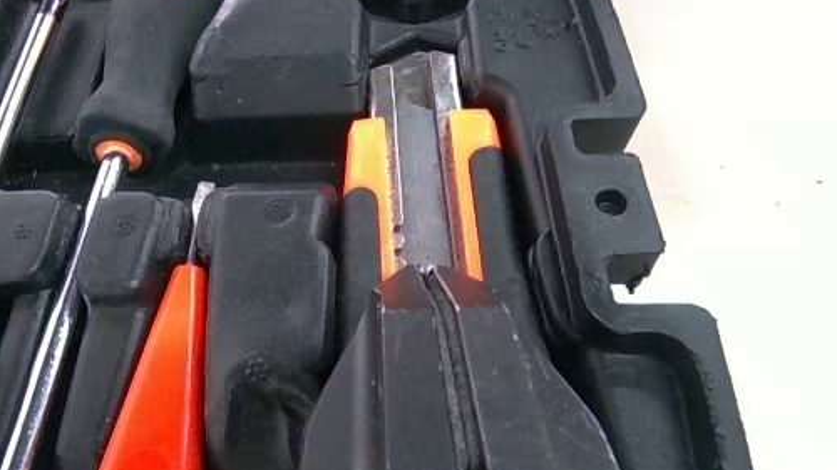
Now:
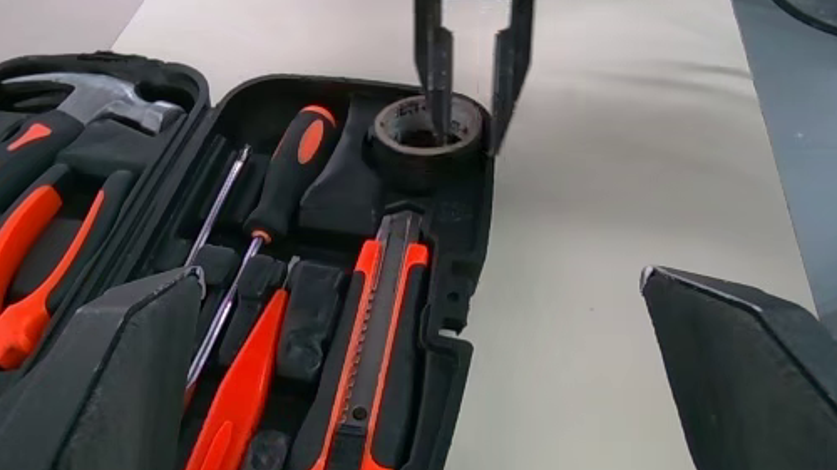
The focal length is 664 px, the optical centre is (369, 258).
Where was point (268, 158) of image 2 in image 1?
[107, 1]
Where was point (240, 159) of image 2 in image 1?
[47, 12]
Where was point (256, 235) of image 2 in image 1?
[107, 152]
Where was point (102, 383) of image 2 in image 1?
on the gripper
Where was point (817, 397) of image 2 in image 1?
on the gripper
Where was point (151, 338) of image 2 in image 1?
on the gripper
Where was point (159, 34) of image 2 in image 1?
out of view
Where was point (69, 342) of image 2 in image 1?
on the gripper
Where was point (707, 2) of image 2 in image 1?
out of view
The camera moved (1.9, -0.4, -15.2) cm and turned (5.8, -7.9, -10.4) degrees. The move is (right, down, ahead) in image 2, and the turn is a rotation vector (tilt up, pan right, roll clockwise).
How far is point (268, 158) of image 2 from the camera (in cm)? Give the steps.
Same point in image 1: (107, 1)
Lens distortion: small
Without the rotation = (107, 1) rotated by (-5.8, 7.9, 10.4) degrees = (255, 52)
Shift in y = 52 − 158 = -106 px
Pixels from centre = 52 − 258 = -206 px
Depth = (focal length × move down − pixels from centre × move ahead) ÷ shift = (664 × (-0.4) − (-206) × (-15.2)) ÷ (-106) = (-265.6 − 3131.2) ÷ (-106) = -3396.8 ÷ (-106) = 32.0 cm
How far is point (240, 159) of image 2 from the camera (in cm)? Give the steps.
Same point in image 1: (47, 12)
Lens distortion: small
Without the rotation = (47, 12) rotated by (-5.8, 7.9, 10.4) degrees = (201, 54)
Shift in y = 54 − 159 = -105 px
Pixels from centre = 54 − 258 = -204 px
Depth = (focal length × move down − pixels from centre × move ahead) ÷ shift = (664 × (-0.4) − (-204) × (-15.2)) ÷ (-105) = (-265.6 − 3100.8) ÷ (-105) = -3366.4 ÷ (-105) = 32.1 cm
